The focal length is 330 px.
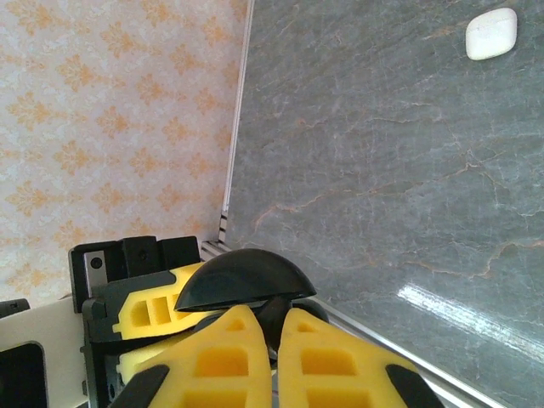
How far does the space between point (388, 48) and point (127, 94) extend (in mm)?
458

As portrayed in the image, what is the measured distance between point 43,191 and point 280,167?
0.407 meters

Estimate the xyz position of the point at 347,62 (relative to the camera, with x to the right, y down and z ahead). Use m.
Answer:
(0.106, -0.205, 0.490)

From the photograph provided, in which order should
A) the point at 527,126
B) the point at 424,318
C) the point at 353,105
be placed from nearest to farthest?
the point at 527,126 < the point at 424,318 < the point at 353,105

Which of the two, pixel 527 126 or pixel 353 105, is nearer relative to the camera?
pixel 527 126

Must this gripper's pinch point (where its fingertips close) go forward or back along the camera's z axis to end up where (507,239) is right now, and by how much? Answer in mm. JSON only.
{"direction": "forward", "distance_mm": 256}

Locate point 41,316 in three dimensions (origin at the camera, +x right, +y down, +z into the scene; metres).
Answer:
(-0.110, 0.054, 0.155)

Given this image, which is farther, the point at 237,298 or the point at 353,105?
the point at 353,105

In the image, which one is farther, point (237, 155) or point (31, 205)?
point (237, 155)

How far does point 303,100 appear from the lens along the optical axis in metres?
0.554

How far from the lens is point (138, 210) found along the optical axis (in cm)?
67.8

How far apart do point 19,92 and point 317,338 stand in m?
0.625

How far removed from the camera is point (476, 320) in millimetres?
372

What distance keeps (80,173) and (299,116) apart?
402 millimetres

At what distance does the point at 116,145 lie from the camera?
2.035 feet

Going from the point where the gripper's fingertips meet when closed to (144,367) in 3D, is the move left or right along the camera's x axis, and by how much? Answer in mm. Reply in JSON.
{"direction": "left", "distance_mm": 25}

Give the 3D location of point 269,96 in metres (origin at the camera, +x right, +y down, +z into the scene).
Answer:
(-0.012, -0.194, 0.616)

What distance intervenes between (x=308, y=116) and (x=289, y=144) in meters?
0.061

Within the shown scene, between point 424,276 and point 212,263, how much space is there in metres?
0.375

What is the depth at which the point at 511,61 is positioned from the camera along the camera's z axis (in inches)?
13.49

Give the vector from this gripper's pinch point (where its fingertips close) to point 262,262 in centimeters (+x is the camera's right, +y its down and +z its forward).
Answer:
(-0.5, -1.6, 1.3)

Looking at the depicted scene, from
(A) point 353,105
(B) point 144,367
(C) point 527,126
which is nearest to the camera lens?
(B) point 144,367

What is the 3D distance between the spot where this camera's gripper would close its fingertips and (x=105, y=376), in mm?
115

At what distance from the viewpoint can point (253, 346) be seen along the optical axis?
70mm

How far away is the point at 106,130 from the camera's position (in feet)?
1.975

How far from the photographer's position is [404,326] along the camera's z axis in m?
0.434

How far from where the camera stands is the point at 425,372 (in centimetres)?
41.0
